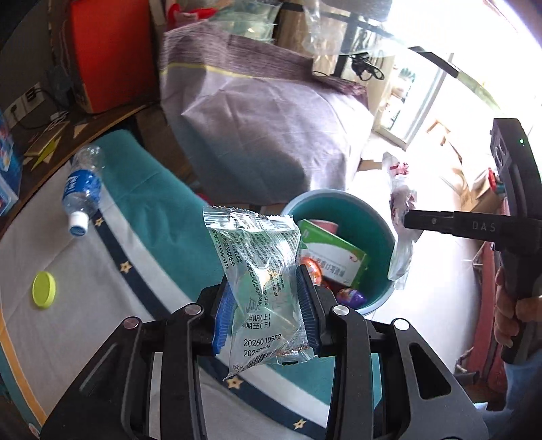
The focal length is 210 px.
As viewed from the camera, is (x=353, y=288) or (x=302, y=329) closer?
(x=302, y=329)

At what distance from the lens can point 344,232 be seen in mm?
428

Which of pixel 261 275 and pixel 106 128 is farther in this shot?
pixel 106 128

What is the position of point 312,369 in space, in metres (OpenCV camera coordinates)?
(0.050, 0.156, 0.173)

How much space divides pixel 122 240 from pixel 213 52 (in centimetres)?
41.7

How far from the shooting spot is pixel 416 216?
0.158 m

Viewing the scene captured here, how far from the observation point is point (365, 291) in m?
0.346

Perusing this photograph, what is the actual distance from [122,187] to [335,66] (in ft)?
2.385

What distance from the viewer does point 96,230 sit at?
223mm

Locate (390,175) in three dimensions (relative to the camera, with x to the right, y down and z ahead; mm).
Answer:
(138, -49, 194)

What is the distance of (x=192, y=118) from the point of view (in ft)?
1.352

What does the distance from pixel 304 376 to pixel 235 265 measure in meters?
0.166

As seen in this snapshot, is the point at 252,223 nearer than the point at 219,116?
Yes

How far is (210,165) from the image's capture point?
48.1 cm

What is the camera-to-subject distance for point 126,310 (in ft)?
0.589

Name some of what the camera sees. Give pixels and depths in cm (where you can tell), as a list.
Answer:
- cloth (146,190): 26.9 cm
- yellow lid (44,289)
- bottle (83,190)
- teal bin (383,237): 35.3 cm
- clear wrapper (257,271)

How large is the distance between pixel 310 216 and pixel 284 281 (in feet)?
1.017

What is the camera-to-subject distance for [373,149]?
1303mm
